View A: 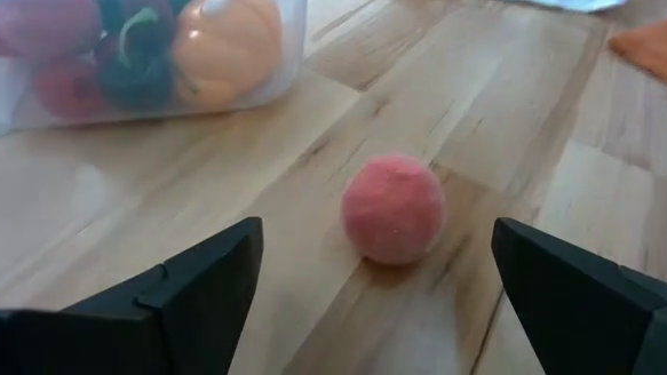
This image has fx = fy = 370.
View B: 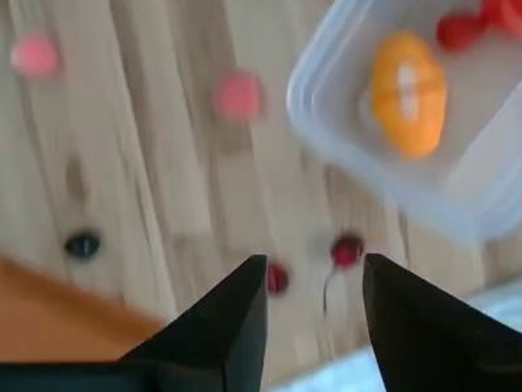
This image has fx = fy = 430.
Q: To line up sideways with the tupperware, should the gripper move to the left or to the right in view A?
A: Left
